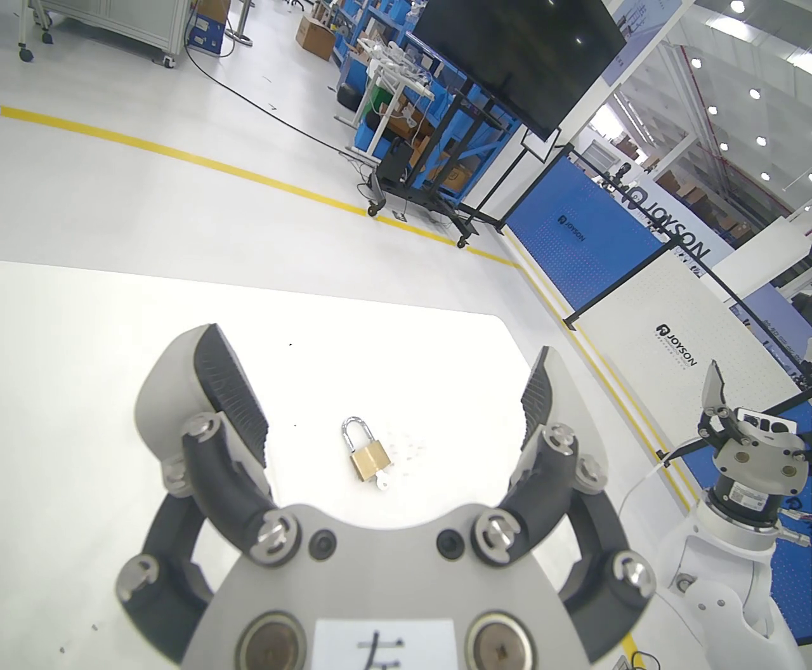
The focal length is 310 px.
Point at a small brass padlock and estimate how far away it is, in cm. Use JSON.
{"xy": [370, 459], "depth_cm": 37.0}
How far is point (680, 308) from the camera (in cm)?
238.8
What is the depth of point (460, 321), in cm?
67.8
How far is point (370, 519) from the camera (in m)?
0.336
